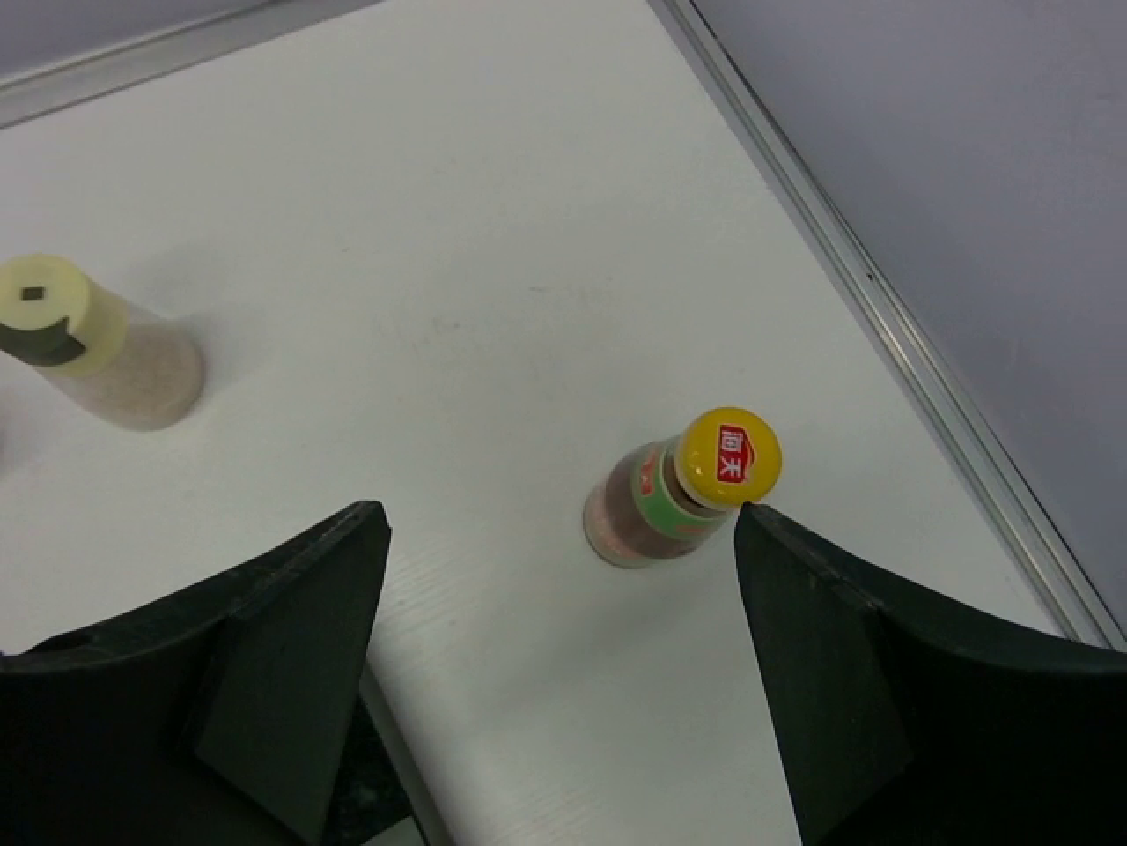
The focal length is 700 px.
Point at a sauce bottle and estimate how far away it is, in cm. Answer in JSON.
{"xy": [118, 360], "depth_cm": 32.8}
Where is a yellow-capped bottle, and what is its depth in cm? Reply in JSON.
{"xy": [678, 485], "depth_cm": 23.9}
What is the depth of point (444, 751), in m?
0.362
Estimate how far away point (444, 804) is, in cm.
35.5
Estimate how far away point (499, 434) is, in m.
0.409
